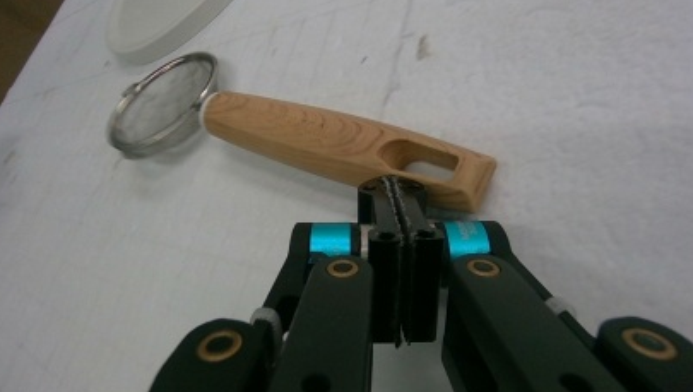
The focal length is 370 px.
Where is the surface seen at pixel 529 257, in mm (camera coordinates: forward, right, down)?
(88, 44, 15)

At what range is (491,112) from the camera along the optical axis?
0.108m

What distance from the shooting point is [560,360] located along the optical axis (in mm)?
47

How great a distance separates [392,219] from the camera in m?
0.078

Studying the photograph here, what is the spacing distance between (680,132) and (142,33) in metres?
0.305

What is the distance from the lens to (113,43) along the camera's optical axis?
293mm

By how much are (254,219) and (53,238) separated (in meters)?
0.180

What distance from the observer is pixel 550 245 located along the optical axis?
0.286 ft

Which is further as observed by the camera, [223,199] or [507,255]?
[223,199]

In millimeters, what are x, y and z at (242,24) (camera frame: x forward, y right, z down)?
(214, -60, -99)

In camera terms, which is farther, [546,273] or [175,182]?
[175,182]

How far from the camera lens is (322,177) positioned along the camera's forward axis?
13.0 centimetres

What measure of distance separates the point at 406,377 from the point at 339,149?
61mm

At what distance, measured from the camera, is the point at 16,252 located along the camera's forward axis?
265 millimetres

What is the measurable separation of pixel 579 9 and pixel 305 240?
102 millimetres

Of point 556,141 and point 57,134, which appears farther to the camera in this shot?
point 57,134

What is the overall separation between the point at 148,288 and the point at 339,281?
0.448ft

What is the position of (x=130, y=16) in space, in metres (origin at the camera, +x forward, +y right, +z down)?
(0.300, -0.174, -0.145)

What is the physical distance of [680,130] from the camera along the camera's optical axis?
3.22 inches

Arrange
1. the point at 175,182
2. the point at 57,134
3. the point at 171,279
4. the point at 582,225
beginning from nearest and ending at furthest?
1. the point at 582,225
2. the point at 171,279
3. the point at 175,182
4. the point at 57,134

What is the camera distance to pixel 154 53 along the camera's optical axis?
0.257m

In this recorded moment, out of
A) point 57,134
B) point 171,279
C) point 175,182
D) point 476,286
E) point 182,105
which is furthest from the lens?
point 57,134

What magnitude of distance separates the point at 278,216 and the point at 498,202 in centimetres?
7.8
